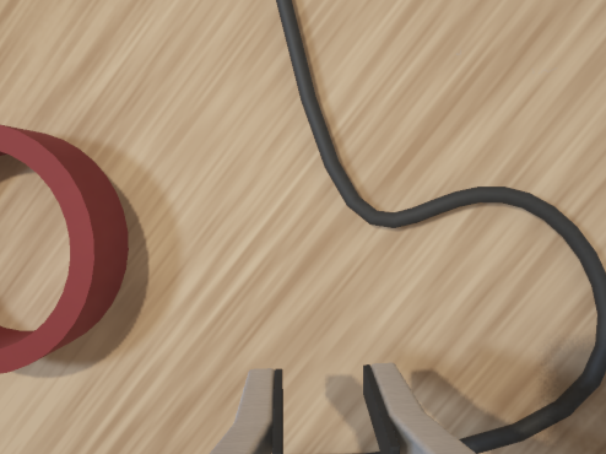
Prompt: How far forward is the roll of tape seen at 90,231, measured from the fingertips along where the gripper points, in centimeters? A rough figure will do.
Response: 4 cm

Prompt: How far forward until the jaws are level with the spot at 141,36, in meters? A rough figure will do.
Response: 0.07 m

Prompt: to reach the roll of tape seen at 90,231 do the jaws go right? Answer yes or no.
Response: No

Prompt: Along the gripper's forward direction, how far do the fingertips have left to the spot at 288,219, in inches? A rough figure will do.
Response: 2 in

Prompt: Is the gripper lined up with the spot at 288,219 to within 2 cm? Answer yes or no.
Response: No

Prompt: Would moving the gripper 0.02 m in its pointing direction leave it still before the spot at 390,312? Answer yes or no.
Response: Yes

